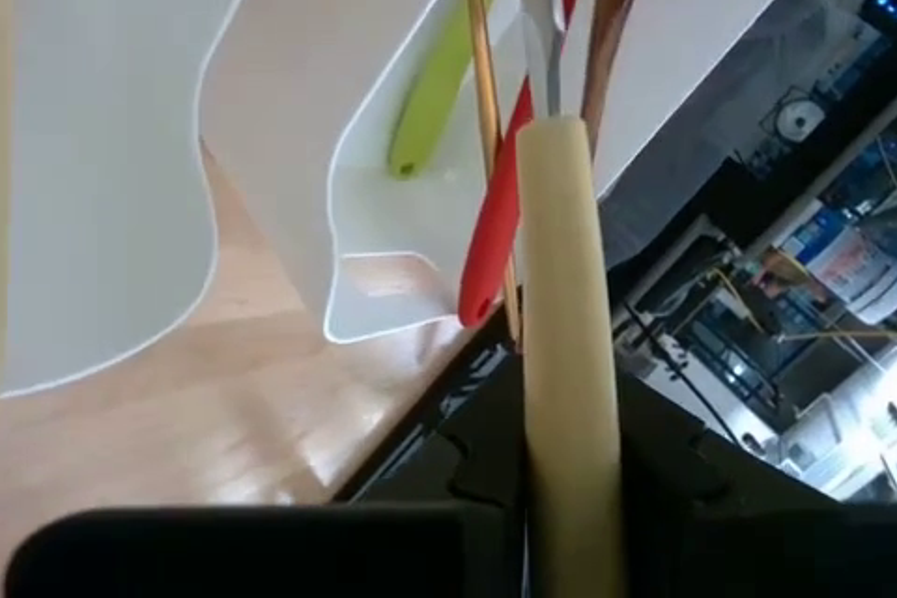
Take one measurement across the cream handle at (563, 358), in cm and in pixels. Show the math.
True span ≈ 1.1 cm
Opposite edges: (524, 360), (611, 356)
Apparent span = sqrt((611 - 524)^2 + (360 - 356)^2) = 87 px
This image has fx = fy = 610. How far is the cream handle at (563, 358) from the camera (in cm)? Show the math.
Distance from the camera = focal length * true span / apparent span = 610 * 1.1 / 87 = 7.7 cm
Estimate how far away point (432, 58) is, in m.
0.230
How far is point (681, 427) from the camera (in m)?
0.075
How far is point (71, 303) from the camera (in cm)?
9.6
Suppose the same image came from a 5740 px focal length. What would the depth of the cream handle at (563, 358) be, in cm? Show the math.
Distance from the camera = focal length * true span / apparent span = 5740 * 1.1 / 87 = 72.6 cm
